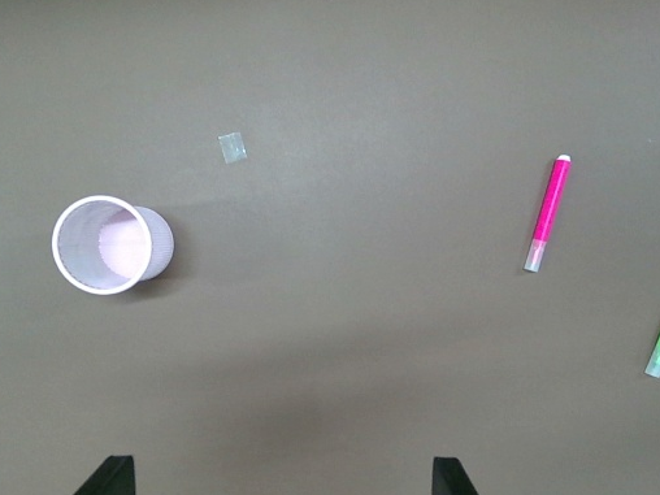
### What's the length of the vector from the spot at (x=598, y=137) to the pale pink cup at pixel (x=109, y=246)?
approx 537mm

### Report the depth value at the pale pink cup at pixel (x=109, y=246).
It's roughly 520mm from the lens.

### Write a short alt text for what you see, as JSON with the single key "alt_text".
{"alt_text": "A white cup-shaped container on its side, a small pale piece of tape or film, a pink marker and part of a green one on a plain grey surface, with two dark gripper tips at the bottom edge."}

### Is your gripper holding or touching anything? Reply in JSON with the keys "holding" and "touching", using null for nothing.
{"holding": null, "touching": null}

### For this image, is the small scrap at pixel (x=233, y=148) less than 260mm away from the camera? True or false?
False.

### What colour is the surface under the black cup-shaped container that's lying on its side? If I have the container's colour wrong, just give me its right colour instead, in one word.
White

